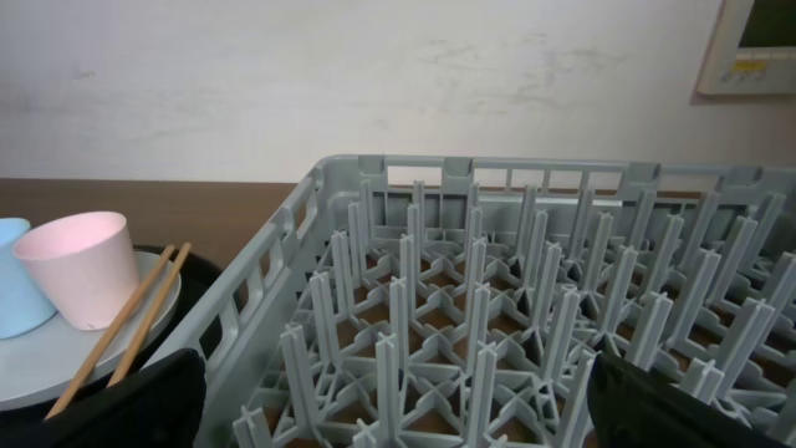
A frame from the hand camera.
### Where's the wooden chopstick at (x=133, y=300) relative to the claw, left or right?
It's left for the wooden chopstick at (x=133, y=300).

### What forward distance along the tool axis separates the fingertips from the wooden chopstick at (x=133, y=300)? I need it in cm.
20.9 centimeters along the approach axis.

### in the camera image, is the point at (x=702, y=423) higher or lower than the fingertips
In the camera image, the point at (x=702, y=423) appears lower than the fingertips.

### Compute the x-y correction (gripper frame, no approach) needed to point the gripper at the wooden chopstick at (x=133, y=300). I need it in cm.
Go 22.3 centimeters left and 13.0 centimeters down.

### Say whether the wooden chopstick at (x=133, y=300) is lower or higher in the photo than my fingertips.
In the photo, the wooden chopstick at (x=133, y=300) appears higher than the fingertips.

